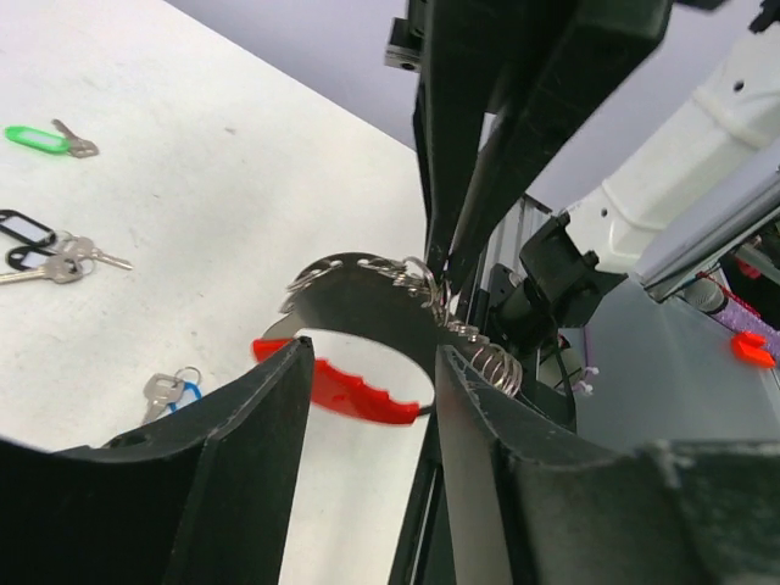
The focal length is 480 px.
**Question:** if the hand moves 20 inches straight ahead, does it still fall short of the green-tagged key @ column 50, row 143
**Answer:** no

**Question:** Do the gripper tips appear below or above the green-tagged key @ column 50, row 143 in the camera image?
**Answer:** The gripper tips appear below the green-tagged key @ column 50, row 143 in the camera image.

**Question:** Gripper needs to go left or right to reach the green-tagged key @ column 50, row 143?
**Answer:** Confirmed: left.

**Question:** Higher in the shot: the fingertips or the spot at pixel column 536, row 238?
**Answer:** In the shot, the spot at pixel column 536, row 238 appears higher than the fingertips.

